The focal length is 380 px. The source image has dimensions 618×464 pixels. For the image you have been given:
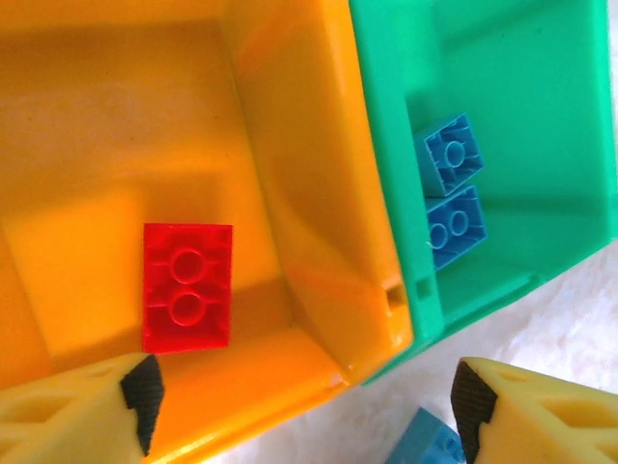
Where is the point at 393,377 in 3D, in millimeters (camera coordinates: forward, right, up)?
(220, 53, -82)

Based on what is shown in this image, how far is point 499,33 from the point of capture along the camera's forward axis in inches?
7.01

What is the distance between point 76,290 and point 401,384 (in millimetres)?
178

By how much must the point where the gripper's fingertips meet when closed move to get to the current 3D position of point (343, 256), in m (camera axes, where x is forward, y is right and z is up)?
(0.027, 0.012, 0.027)

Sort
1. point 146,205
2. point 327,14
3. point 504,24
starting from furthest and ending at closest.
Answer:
point 504,24
point 146,205
point 327,14

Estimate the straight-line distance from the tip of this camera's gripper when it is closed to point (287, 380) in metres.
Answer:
0.054

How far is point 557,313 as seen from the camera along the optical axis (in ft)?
0.927

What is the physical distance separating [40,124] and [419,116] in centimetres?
17.5

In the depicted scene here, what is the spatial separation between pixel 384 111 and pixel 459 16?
0.425 ft

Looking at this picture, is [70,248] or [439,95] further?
[439,95]

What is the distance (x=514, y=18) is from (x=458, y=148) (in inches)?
2.39

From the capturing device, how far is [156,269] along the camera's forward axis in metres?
0.135

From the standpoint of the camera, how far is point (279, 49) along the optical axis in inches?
4.71

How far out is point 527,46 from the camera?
16.9 cm

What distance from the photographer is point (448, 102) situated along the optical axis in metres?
0.213

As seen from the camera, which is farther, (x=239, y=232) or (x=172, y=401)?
(x=239, y=232)

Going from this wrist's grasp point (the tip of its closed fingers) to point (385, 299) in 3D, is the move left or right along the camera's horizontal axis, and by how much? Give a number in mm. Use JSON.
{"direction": "right", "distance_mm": 24}

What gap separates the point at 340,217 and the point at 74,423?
8.1 centimetres

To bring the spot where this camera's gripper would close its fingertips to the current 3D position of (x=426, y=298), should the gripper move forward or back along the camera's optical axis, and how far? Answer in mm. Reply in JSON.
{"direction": "forward", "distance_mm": 24}

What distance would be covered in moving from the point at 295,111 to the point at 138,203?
2.98 inches

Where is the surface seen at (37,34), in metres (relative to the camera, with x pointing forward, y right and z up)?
(0.133, -0.094, 0.071)

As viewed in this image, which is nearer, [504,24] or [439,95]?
[504,24]

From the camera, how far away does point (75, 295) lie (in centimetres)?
14.5

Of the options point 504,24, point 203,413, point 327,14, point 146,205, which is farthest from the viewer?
point 504,24

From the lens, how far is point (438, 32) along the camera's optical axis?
20.5 centimetres

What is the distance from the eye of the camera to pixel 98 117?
0.470 feet

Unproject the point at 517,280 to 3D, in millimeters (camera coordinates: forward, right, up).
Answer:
(191, 109, -23)
